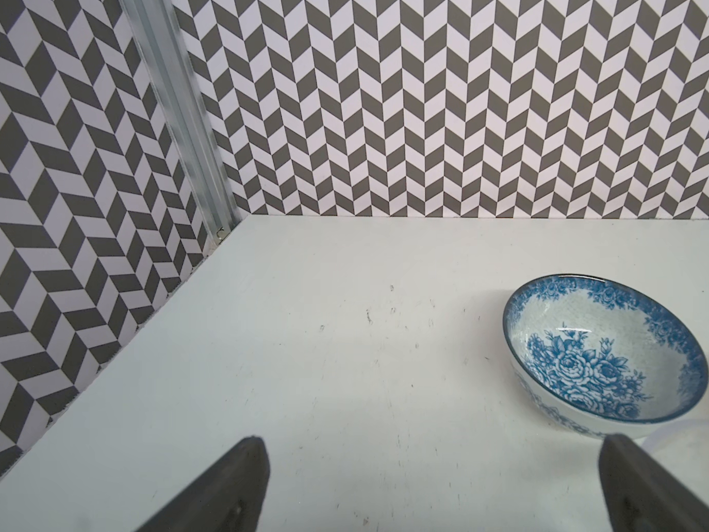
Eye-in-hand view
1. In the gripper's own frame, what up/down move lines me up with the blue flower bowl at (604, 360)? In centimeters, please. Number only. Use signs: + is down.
9.1
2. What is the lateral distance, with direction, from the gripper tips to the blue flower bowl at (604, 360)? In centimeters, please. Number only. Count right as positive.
13.9
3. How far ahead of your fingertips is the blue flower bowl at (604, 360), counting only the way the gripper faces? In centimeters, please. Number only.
11.6
